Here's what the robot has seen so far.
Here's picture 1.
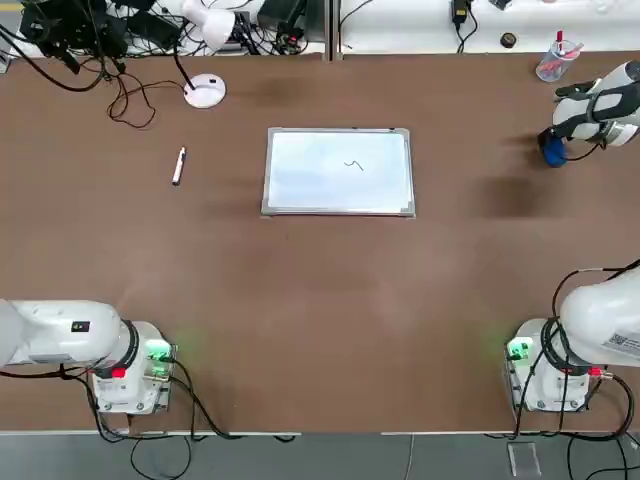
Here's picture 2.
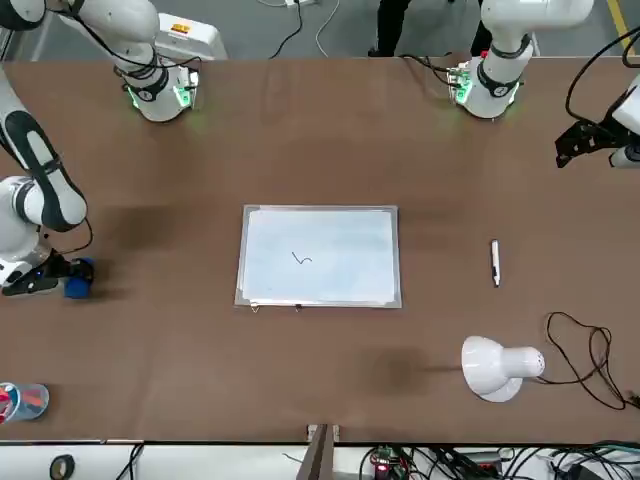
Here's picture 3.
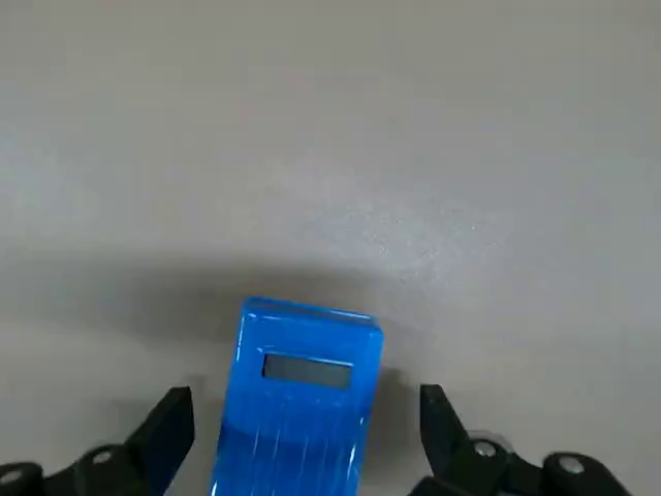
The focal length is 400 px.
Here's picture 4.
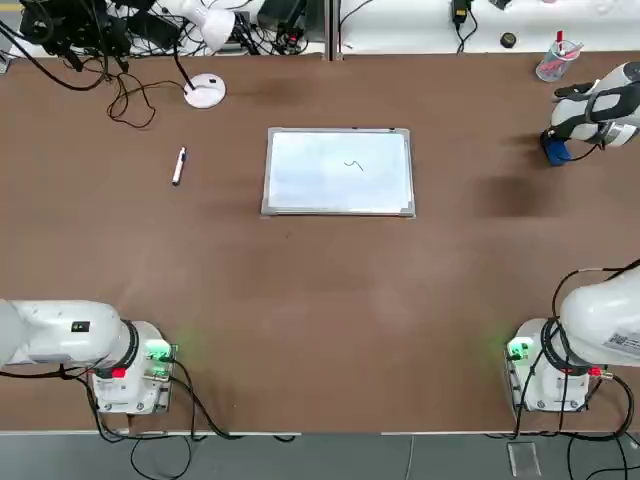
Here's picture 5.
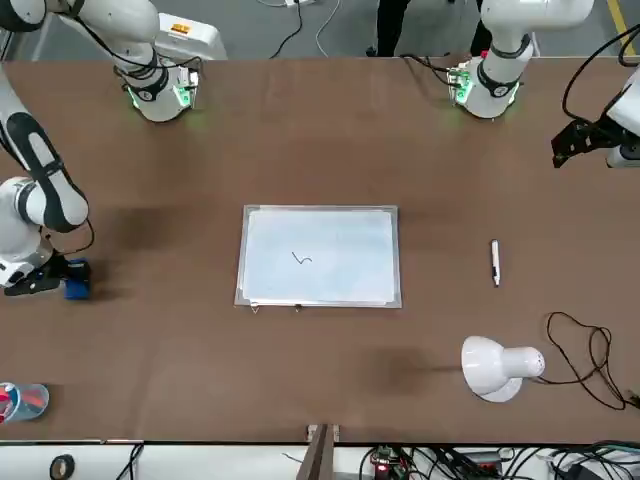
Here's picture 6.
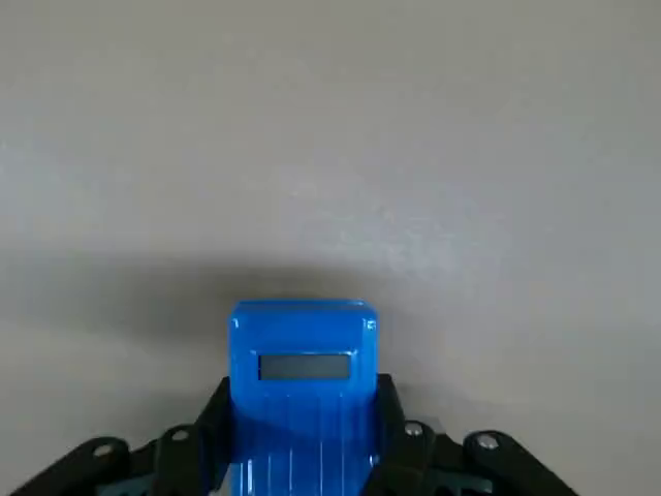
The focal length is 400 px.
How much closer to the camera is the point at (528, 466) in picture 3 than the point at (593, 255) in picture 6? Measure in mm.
75 mm.
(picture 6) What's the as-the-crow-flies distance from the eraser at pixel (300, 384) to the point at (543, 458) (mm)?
117 mm.
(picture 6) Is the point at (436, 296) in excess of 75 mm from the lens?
Yes.
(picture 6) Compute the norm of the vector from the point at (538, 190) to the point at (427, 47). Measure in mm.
80 mm.
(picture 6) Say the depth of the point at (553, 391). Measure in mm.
171 mm.
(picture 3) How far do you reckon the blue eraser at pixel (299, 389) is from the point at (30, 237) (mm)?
132 mm.
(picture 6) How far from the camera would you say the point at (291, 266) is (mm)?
170 mm.
